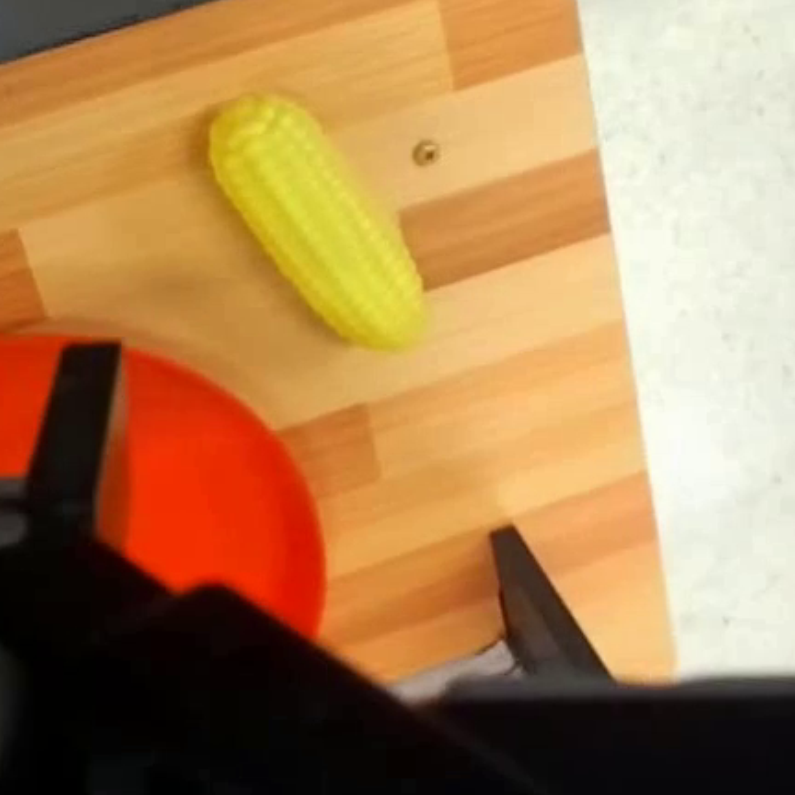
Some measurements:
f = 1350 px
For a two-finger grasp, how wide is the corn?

Roughly 0.033 m.

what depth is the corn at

The depth is 0.383 m.

